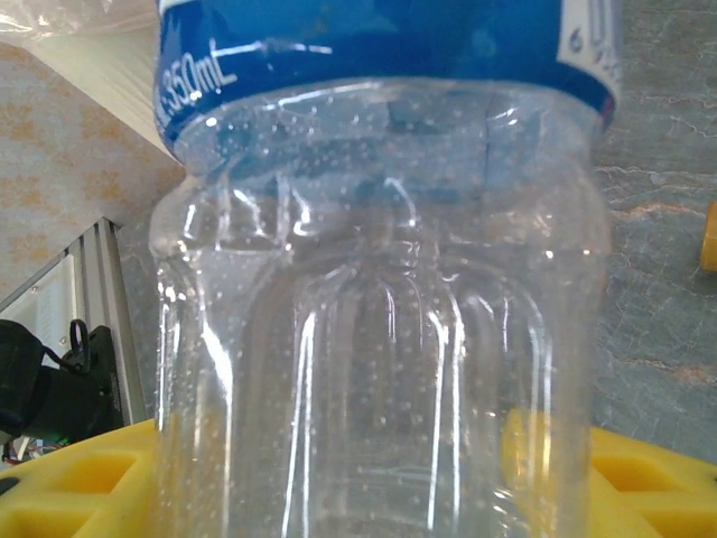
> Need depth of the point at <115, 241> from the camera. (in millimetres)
614 mm
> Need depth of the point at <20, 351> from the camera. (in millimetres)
359 mm
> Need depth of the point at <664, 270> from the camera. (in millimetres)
271 mm
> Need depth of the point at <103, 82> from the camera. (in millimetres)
348 mm
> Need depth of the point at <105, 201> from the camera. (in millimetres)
631 mm
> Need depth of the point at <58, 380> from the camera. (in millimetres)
392 mm
